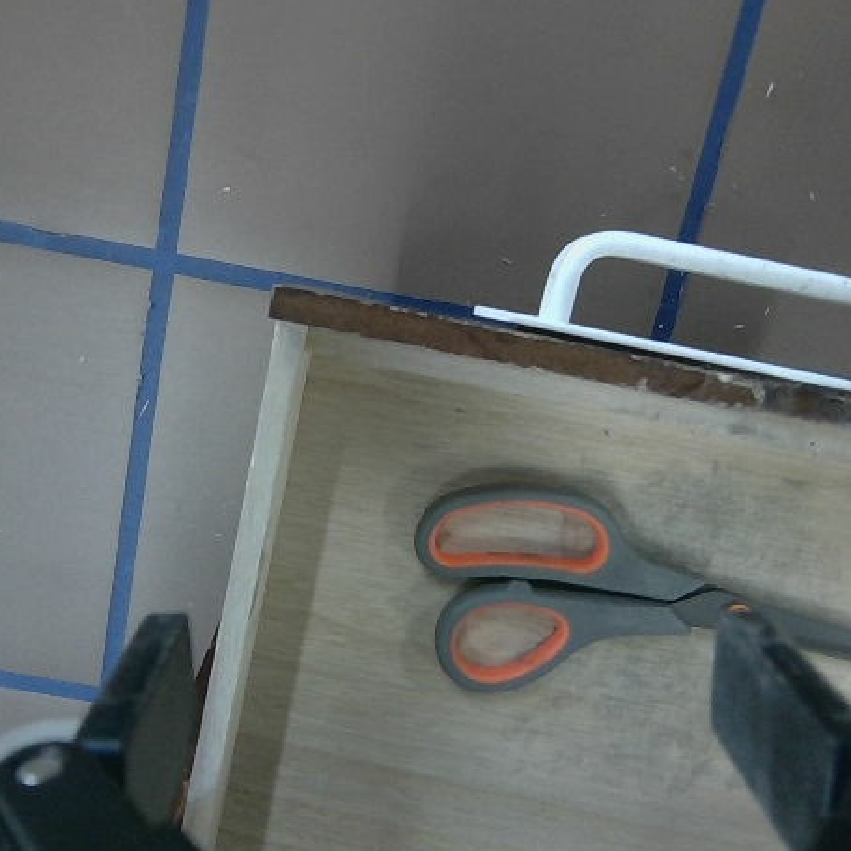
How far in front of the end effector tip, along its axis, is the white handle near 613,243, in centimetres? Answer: Around 12.3 centimetres
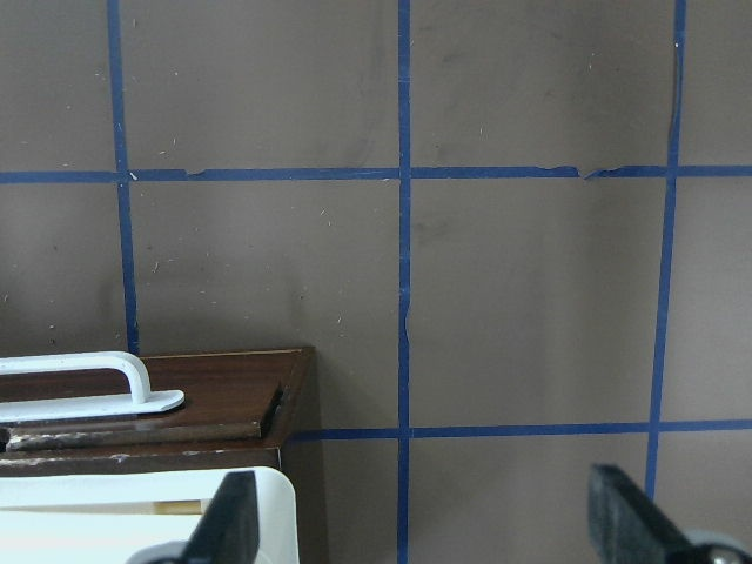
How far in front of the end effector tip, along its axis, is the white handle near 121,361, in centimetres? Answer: Around 17.6 centimetres
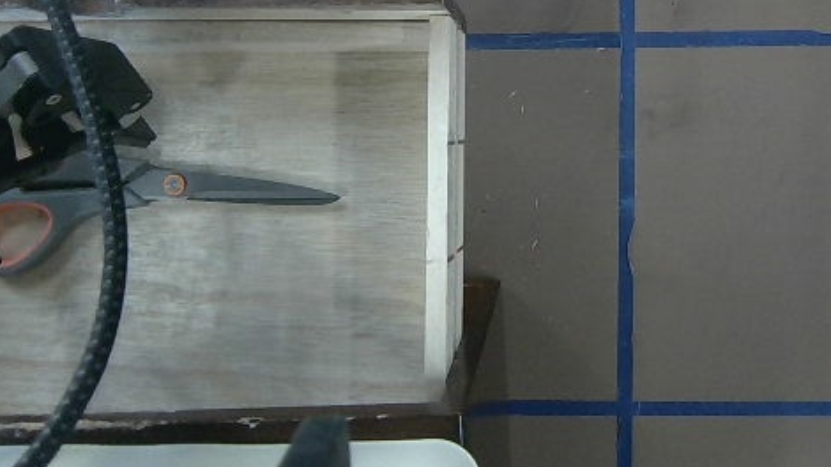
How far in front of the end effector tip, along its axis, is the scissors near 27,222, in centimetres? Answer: Around 24.9 centimetres
